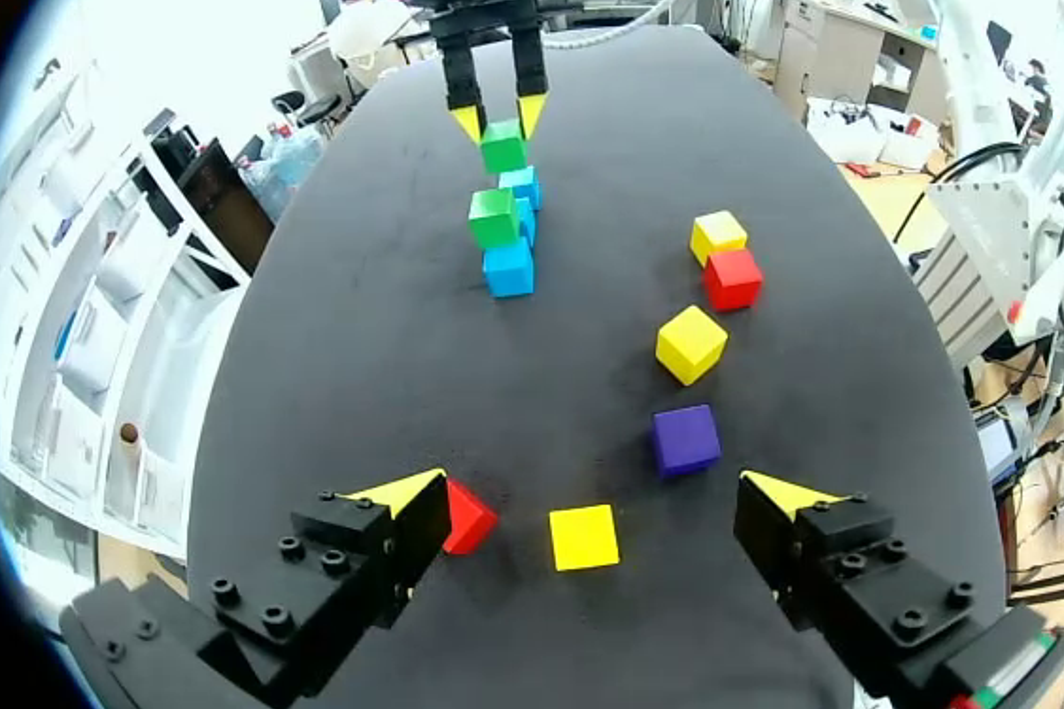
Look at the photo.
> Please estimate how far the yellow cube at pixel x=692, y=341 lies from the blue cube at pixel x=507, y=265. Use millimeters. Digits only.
132
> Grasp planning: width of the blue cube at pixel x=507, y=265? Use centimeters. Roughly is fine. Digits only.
3
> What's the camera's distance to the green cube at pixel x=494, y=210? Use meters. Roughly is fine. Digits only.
0.25
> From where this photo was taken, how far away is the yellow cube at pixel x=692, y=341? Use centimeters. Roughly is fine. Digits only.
22
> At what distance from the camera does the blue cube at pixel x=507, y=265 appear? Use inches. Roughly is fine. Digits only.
10
